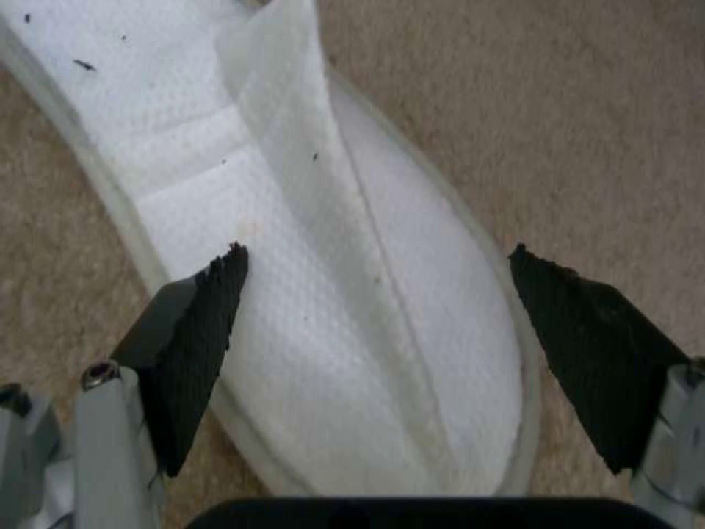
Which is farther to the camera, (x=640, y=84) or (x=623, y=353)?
(x=640, y=84)

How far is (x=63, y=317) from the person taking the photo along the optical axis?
4.91 inches

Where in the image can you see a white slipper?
(346, 278)

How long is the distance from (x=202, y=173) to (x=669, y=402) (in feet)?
0.513

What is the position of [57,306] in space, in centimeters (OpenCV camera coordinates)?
(-10.5, 1.1, 12.5)

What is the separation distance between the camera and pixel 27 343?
0.393 feet

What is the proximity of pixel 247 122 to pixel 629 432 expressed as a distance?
0.152 m

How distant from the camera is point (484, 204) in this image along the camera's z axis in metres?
0.175

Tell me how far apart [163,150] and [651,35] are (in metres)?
0.294

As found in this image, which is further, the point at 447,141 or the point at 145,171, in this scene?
the point at 447,141

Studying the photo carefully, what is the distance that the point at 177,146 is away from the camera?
0.485ft

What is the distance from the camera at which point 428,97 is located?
18.7 centimetres

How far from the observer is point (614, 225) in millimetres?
187

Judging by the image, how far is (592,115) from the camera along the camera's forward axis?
0.204 metres

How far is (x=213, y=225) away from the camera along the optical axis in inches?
5.63

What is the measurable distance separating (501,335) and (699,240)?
0.435 feet

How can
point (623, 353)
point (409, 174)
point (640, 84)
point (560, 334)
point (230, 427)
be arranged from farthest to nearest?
1. point (640, 84)
2. point (409, 174)
3. point (230, 427)
4. point (560, 334)
5. point (623, 353)

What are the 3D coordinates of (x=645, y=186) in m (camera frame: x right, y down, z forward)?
(0.162, -0.033, 0.197)
